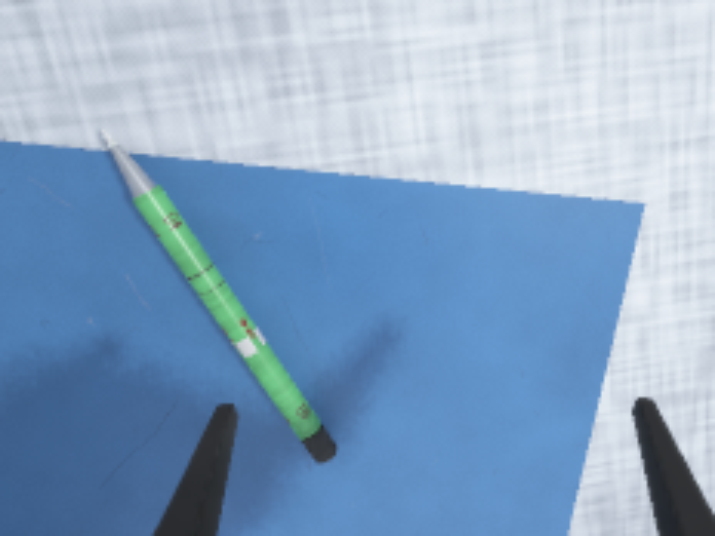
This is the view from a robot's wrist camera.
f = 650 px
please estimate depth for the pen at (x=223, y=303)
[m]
0.195
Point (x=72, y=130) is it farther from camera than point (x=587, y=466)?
No.
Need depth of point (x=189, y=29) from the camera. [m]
0.177
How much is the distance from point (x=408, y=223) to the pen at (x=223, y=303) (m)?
0.059
